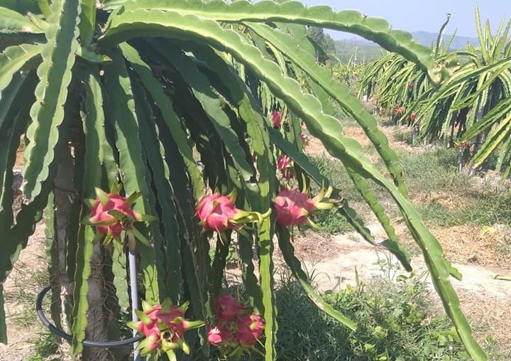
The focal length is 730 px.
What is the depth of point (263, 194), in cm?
151.0
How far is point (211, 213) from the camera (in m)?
1.451
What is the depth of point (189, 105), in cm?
171.7
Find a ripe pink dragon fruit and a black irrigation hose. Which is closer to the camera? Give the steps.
Ripe pink dragon fruit: pixel (163, 328), depth ≈ 139.5 cm
Black irrigation hose: pixel (69, 337), depth ≈ 168.1 cm
Depths: 139.5 < 168.1
Closer to the camera: ripe pink dragon fruit
